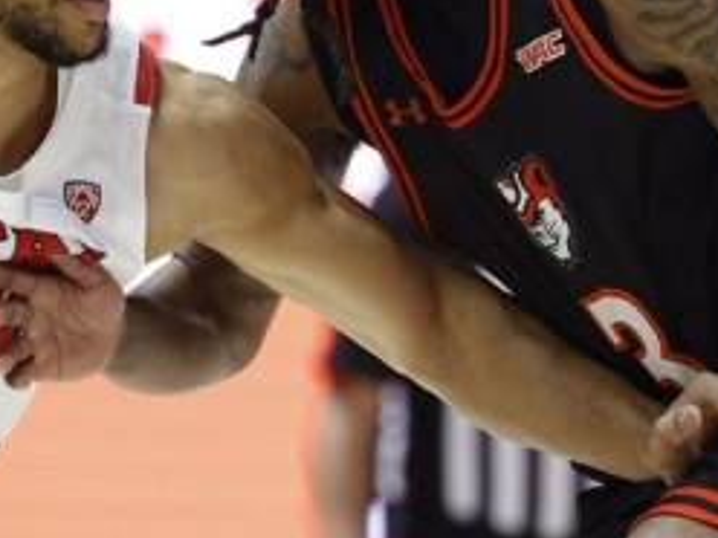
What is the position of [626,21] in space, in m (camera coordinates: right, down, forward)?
(0.30, -0.28, 8.31)

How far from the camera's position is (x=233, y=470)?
14507mm

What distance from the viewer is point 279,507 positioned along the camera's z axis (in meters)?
14.5

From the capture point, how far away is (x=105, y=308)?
8909mm

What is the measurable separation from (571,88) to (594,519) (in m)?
0.74

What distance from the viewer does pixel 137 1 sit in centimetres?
1437

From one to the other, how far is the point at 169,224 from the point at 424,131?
0.33 metres

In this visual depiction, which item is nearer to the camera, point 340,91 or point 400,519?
point 340,91

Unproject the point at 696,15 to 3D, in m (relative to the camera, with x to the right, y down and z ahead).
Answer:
(0.37, -0.28, 8.19)

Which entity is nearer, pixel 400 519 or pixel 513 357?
pixel 513 357

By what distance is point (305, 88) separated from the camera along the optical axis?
940cm

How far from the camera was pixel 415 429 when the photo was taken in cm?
1443

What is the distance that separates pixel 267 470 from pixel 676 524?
633cm

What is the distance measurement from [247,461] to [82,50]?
5.94m

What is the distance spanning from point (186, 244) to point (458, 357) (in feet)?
2.15

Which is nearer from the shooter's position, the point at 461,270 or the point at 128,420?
the point at 461,270

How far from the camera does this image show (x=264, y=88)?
946 cm

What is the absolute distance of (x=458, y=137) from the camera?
8.76 meters

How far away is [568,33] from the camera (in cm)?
845

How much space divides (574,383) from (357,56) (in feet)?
1.63

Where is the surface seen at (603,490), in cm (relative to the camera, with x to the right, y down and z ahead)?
(30, 27, 903)
